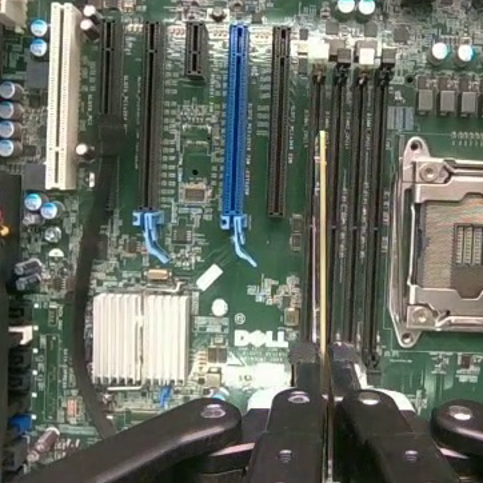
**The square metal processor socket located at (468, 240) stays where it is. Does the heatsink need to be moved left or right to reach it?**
Right.

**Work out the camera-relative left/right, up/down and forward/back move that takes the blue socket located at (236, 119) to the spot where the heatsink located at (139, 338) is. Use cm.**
Left 4.7 centimeters, down 10.5 centimeters, forward 0.2 centimeters.

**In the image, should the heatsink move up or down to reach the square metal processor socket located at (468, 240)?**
Up.

